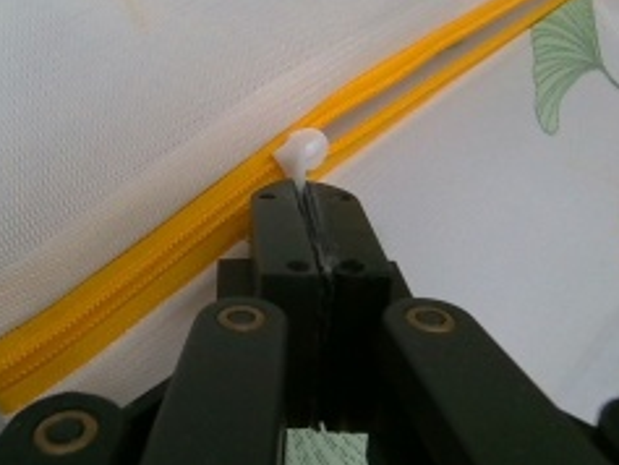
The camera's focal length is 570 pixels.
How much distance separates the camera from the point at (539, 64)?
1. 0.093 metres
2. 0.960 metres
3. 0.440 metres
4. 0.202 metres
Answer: 4. 0.202 metres
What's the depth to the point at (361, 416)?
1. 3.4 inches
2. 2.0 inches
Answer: 1. 3.4 inches
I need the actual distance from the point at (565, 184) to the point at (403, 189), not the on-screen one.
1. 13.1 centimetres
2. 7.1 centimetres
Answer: 2. 7.1 centimetres
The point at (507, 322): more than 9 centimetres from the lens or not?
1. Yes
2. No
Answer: 1. Yes
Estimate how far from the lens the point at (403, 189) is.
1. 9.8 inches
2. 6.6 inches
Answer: 2. 6.6 inches
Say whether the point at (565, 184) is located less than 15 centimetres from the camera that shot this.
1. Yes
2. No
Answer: 2. No
